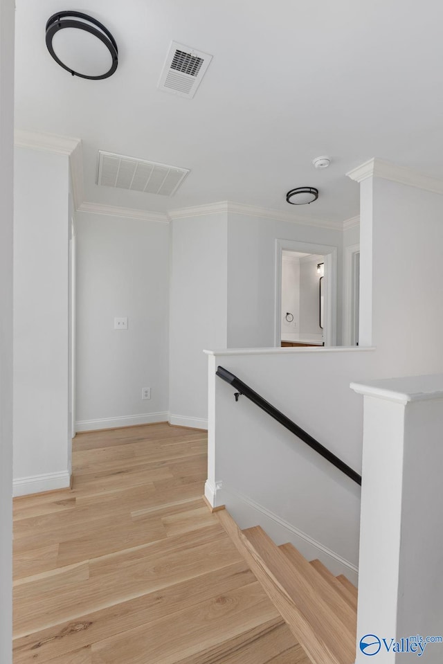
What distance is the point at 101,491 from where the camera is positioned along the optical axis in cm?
212

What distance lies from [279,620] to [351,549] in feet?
5.06

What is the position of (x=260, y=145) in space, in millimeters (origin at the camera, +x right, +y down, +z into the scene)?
(279, -1336, 2230)

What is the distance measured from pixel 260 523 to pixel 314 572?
38 centimetres

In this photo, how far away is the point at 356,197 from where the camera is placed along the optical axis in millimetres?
3090

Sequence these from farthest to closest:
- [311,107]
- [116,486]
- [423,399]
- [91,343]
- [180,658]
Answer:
[91,343], [116,486], [311,107], [180,658], [423,399]

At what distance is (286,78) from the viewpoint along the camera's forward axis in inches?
63.2

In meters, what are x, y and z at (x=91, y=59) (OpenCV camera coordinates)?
(-0.62, -1.29, 1.47)

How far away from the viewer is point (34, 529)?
5.70 ft

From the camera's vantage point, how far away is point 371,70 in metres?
1.55

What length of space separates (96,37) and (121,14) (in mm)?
154

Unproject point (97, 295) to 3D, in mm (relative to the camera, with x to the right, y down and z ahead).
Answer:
(-1319, -382, 3314)

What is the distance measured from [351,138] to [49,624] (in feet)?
9.97

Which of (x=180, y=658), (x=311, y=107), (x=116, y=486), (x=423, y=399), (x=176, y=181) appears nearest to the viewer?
(x=423, y=399)

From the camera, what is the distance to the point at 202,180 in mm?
2783

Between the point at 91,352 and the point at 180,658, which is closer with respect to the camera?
the point at 180,658

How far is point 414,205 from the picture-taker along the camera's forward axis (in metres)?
2.66

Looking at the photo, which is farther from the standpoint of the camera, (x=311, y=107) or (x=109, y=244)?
(x=109, y=244)

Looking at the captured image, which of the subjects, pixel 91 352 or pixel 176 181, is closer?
pixel 176 181

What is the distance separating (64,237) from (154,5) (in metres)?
1.37

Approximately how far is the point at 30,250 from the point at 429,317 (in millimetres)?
3183

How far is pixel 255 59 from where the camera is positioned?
1.49m

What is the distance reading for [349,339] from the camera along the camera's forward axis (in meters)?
3.85
